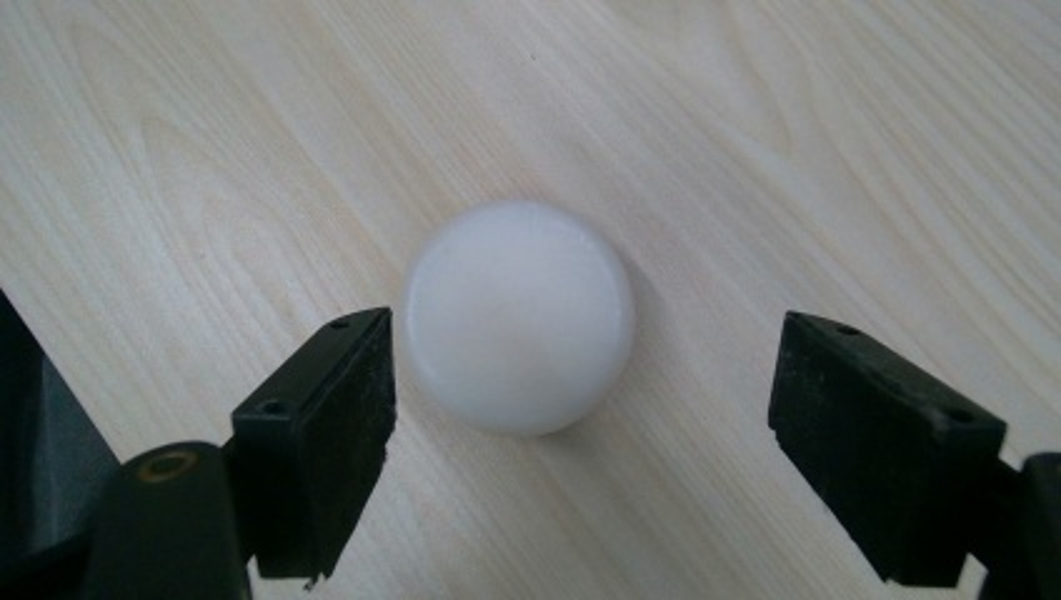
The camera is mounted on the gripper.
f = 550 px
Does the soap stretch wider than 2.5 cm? Yes.
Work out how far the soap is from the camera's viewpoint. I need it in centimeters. 14.1 cm.
